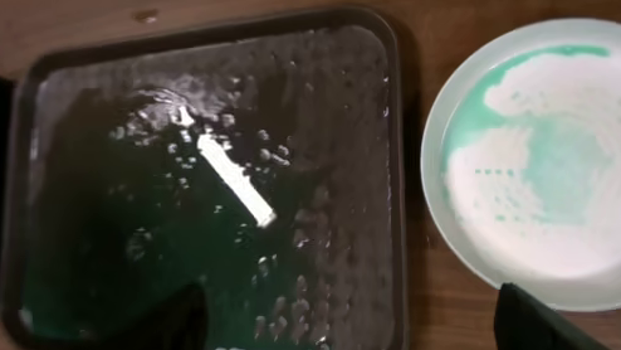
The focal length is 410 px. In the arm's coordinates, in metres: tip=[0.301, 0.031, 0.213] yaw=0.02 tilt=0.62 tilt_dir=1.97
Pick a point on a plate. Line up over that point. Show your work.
Plate: pixel (581, 166)
Going straight down, the gripper lands at: (425, 239)
Offset right in the image ≈ 0.107 m
Offset up in the image ≈ 0.052 m
Image right, in the arm's axes = (cos(yaw), sin(yaw)) = (cos(0.02), sin(0.02)) = (1.000, 0.020)
Image up, in the arm's axes = (-sin(yaw), cos(yaw)) = (-0.020, 1.000)
Move = offset right · image right + offset up · image up = 0.107 · (1.000, 0.020) + 0.052 · (-0.020, 1.000) = (0.106, 0.054) m
New position = tip + move = (0.301, 0.031) + (0.106, 0.054) = (0.407, 0.085) m
Distance to move = √(0.106² + 0.054²) = 0.119 m
Lined up before moving (within 0.02 m)? 0.119 ≥ 0.02, so no
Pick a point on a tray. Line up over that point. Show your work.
Tray: pixel (204, 190)
Going straight down, the gripper lands at: (425, 239)
Offset right in the image ≈ -0.192 m
Offset up in the image ≈ 0.037 m
Image right, in the arm's axes = (cos(yaw), sin(yaw)) = (cos(0.02), sin(0.02)) = (1.000, 0.020)
Image up, in the arm's axes = (-sin(yaw), cos(yaw)) = (-0.020, 1.000)
Move = offset right · image right + offset up · image up = -0.192 · (1.000, 0.020) + 0.037 · (-0.020, 1.000) = (-0.193, 0.033) m
New position = tip + move = (0.301, 0.031) + (-0.193, 0.033) = (0.108, 0.064) m
Distance to move = √((-0.193)² + 0.033²) = 0.196 m
Lined up before moving (within 0.02 m)? 0.196 ≥ 0.02, so no
